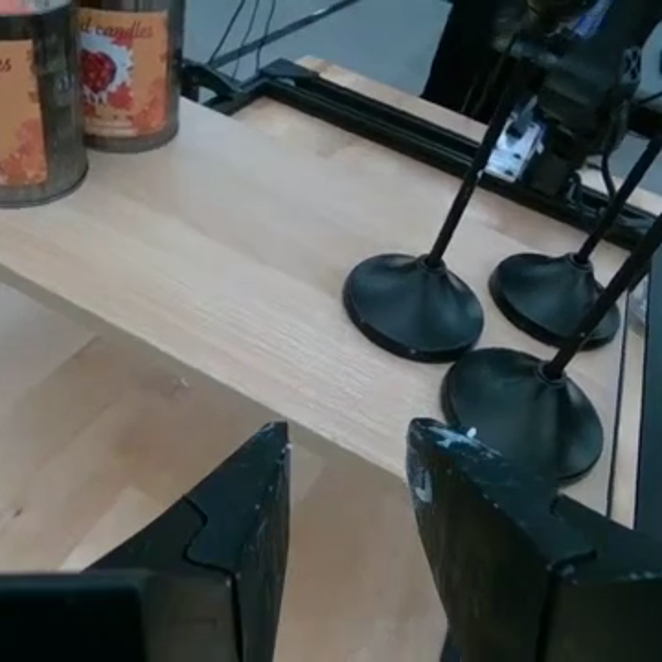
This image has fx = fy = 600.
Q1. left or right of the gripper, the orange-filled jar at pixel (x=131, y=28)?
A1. From what I can see, left.

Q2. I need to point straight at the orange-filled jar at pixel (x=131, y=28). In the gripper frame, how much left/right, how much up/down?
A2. It's 8.8 cm to the left and 9.8 cm up in the gripper's frame.

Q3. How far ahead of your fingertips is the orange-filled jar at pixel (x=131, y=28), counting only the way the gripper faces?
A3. Roughly 22.4 cm ahead of the tips.

